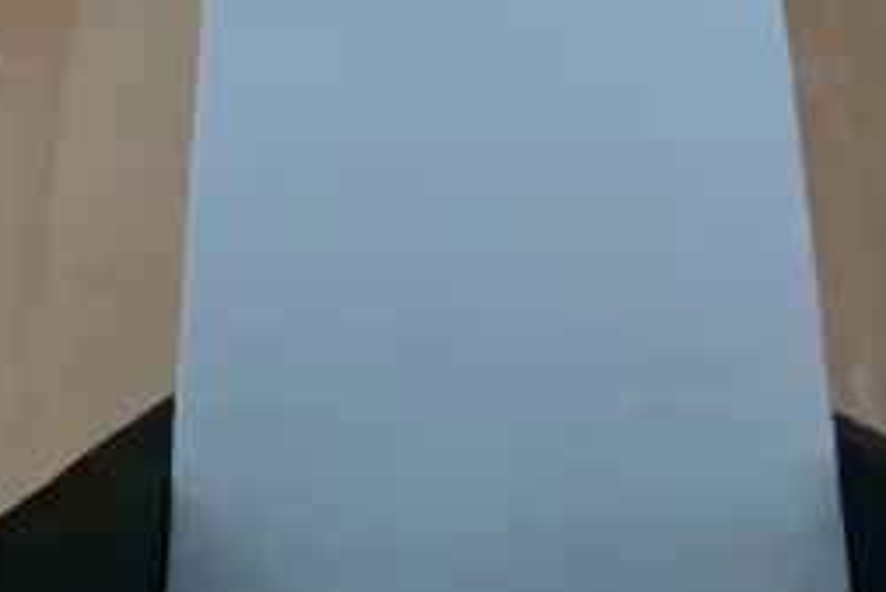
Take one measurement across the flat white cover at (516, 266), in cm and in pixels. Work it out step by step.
Physical size ≈ 4.6 cm
Edges: (190, 266), (810, 266)
Apparent size = 810 - 190 = 620 px
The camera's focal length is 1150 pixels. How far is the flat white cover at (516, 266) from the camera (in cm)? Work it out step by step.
Distance = focal length × physical size / apparent size = 1150 × 4.6 / 620 = 8.5 cm
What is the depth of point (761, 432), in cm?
8.1
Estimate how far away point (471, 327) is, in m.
0.08
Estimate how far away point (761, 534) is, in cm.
7.9
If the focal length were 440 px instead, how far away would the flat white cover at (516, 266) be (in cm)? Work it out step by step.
Distance = focal length × physical size / apparent size = 440 × 4.6 / 620 = 3.3 cm
